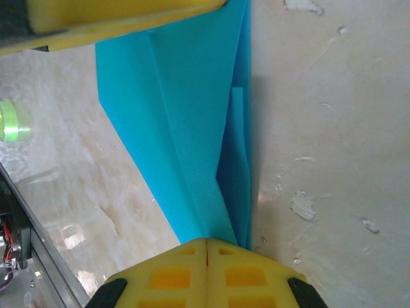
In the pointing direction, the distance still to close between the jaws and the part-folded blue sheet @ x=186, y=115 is 0.9 inches.
